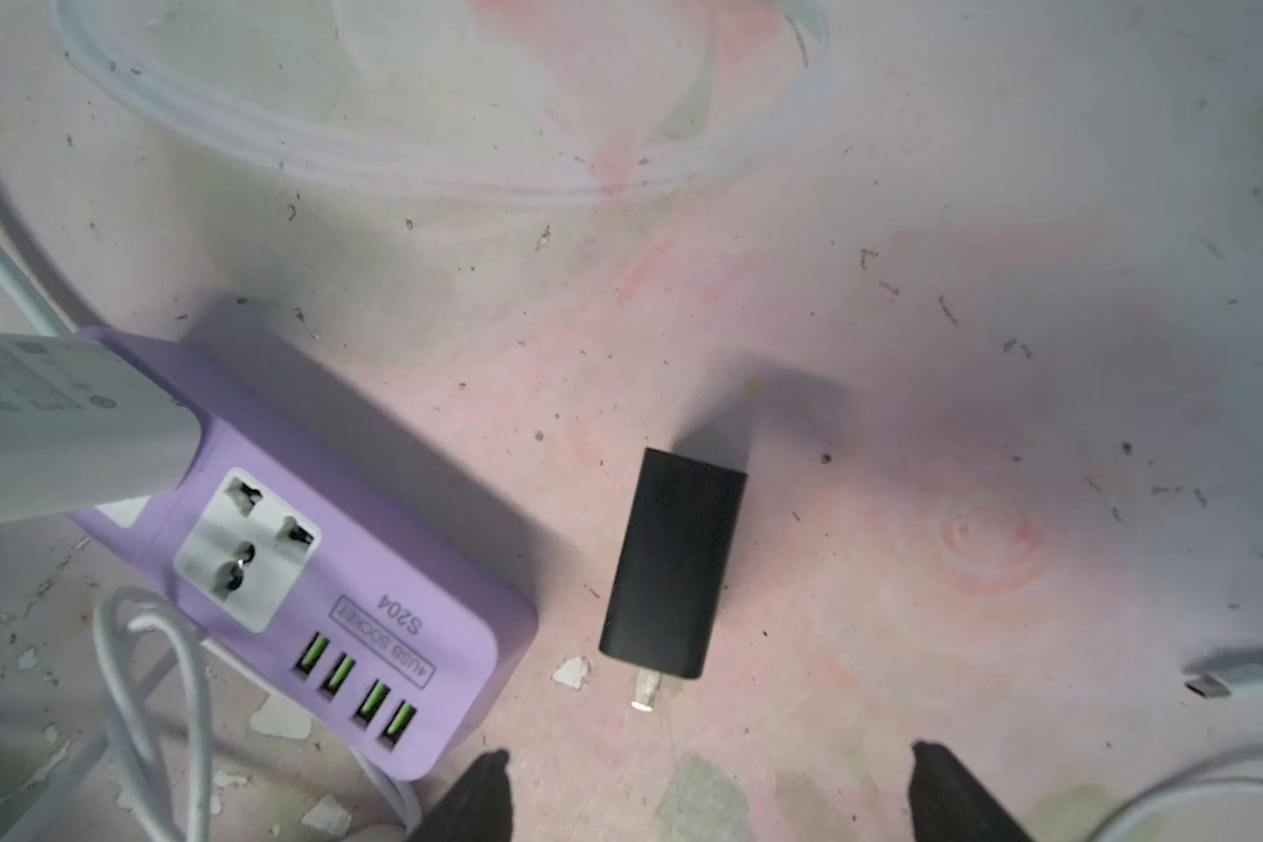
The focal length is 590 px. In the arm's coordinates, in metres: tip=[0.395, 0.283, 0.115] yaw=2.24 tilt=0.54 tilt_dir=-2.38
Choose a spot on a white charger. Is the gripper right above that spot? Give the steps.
White charger: pixel (8, 432)
Where the gripper would land: (718, 629)
Offset right in the image ≈ -0.151 m
Offset up in the image ≈ 0.054 m
Image right, in the arm's axes = (cos(yaw), sin(yaw)) = (cos(2.24), sin(2.24)) = (-0.620, 0.784)
Image up, in the arm's axes = (-sin(yaw), cos(yaw)) = (-0.784, -0.620)
Move = offset right · image right + offset up · image up = -0.151 · (-0.620, 0.784) + 0.054 · (-0.784, -0.620) = (0.051, -0.152) m
New position = tip + move = (0.395, 0.283) + (0.051, -0.152) = (0.446, 0.131) m
Distance to move = √(0.051² + (-0.152)²) = 0.160 m
Lined up (within 0.02 m)? 0.160 ≥ 0.02, so no
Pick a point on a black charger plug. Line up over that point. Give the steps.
Black charger plug: pixel (672, 566)
Where the gripper would land: (718, 629)
Offset right in the image ≈ -0.011 m
Offset up in the image ≈ 0.024 m
Image right, in the arm's axes = (cos(yaw), sin(yaw)) = (cos(2.24), sin(2.24)) = (-0.620, 0.784)
Image up, in the arm's axes = (-sin(yaw), cos(yaw)) = (-0.784, -0.620)
Move = offset right · image right + offset up · image up = -0.011 · (-0.620, 0.784) + 0.024 · (-0.784, -0.620) = (-0.012, -0.024) m
New position = tip + move = (0.395, 0.283) + (-0.012, -0.024) = (0.383, 0.259) m
Distance to move = √((-0.012)² + (-0.024)²) = 0.027 m
Lined up to begin with (within 0.02 m)? 0.027 ≥ 0.02, so no
